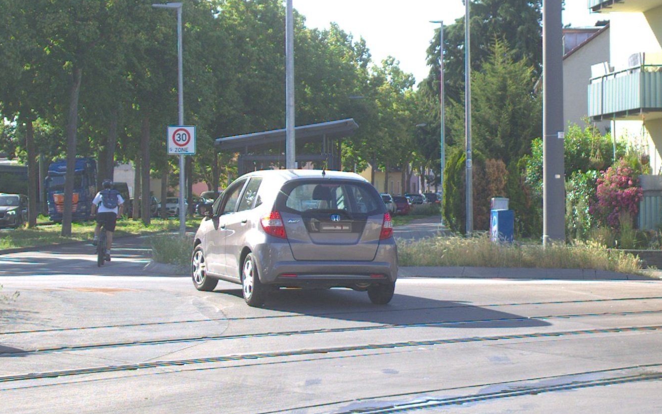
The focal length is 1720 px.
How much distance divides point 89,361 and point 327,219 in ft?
16.9

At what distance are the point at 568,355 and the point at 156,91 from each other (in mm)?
53493

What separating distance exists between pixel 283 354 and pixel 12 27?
37.1 metres

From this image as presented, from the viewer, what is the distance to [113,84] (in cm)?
5675

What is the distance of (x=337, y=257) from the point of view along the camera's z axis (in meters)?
18.5

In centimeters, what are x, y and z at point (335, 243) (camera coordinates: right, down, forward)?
(4, 39, 1843)

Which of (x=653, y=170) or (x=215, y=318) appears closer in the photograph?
(x=215, y=318)

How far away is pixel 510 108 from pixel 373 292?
59.9 metres

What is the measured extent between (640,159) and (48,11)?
61.9 ft

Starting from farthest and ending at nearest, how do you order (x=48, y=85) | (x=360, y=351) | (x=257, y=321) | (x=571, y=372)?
(x=48, y=85), (x=257, y=321), (x=360, y=351), (x=571, y=372)

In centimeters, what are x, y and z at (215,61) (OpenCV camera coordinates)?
(-448, -558, 6645)

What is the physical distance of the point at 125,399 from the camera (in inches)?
459

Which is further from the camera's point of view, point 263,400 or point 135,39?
point 135,39

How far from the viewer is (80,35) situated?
53518 mm

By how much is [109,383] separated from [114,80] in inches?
1717

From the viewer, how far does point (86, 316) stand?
17.5 meters

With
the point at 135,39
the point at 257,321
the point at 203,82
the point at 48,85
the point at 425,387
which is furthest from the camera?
the point at 203,82

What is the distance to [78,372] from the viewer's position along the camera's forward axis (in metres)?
13.4

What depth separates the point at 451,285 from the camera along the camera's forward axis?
75.8 ft

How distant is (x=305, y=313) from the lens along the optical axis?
18.4 metres

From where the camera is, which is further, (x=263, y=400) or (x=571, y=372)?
(x=571, y=372)

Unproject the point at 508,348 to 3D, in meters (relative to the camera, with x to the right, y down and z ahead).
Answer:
(1.54, 1.22, 14.95)

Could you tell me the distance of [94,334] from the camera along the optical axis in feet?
53.0
